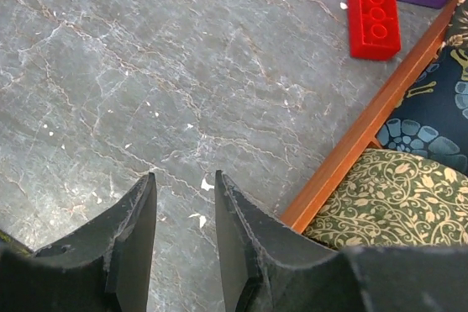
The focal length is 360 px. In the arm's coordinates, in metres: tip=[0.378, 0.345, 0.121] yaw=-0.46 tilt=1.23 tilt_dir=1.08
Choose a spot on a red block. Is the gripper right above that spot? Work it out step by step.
Red block: at (375, 34)
Spot straight below the gripper: (170, 217)
Gap right in the picture ≈ 0.156 m
Gap up in the picture ≈ 0.139 m
Picture right, in the arm's axes = (cos(yaw), sin(yaw)) = (cos(-0.46), sin(-0.46)) = (0.896, -0.444)
Picture up, in the arm's axes = (-sin(yaw), cos(yaw)) = (0.444, 0.896)
Move = gap right × picture right + gap up × picture up = 0.156 × (0.896, -0.444) + 0.139 × (0.444, 0.896) = (0.201, 0.055) m
Goal = tip + move = (0.378, 0.345) + (0.201, 0.055) = (0.579, 0.400) m
Length of the move = √(0.201² + 0.055²) = 0.208 m
Lined up (within 0.02 m)? 0.208 ≥ 0.02, so no
